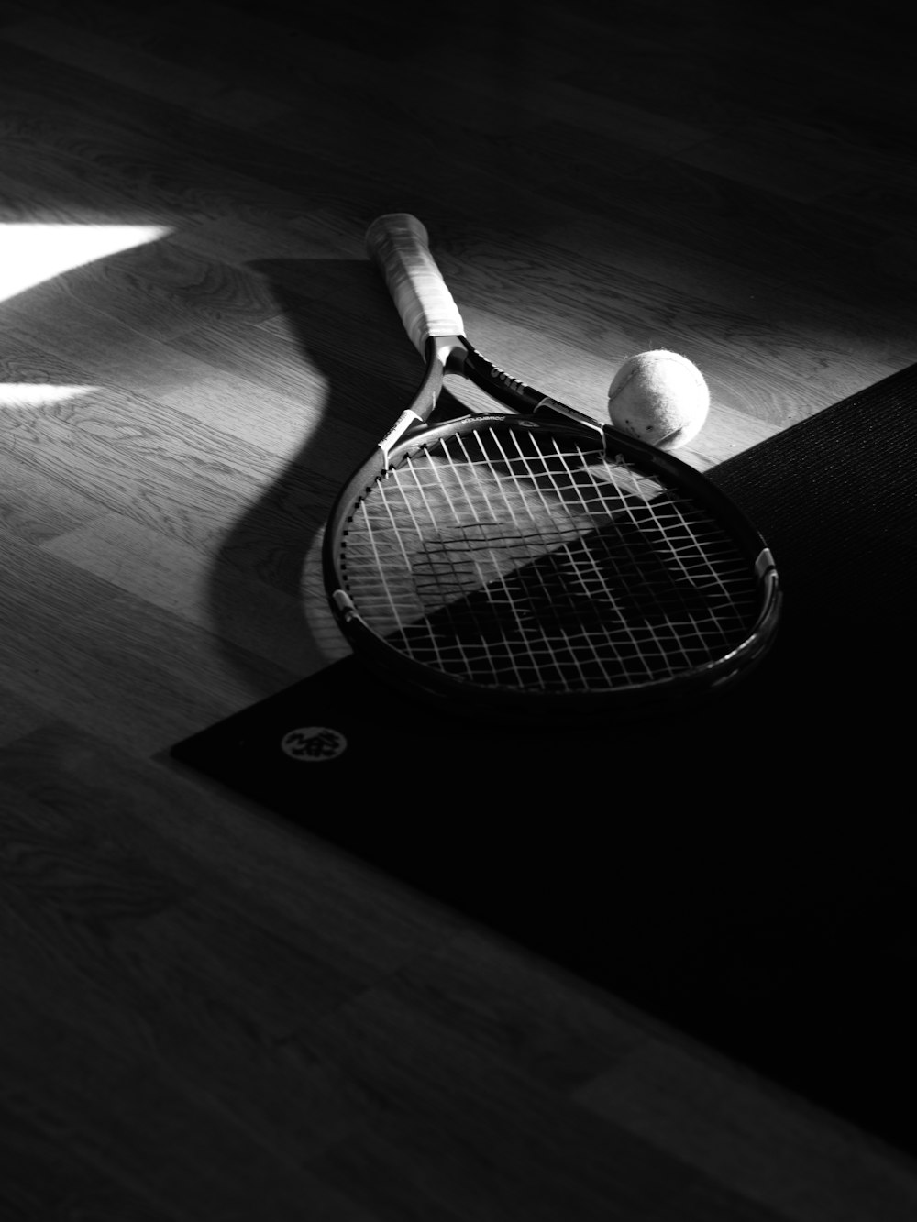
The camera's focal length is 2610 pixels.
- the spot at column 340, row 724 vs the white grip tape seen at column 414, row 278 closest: spot at column 340, row 724
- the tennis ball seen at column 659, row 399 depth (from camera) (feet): 5.7
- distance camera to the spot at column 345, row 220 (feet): 7.0
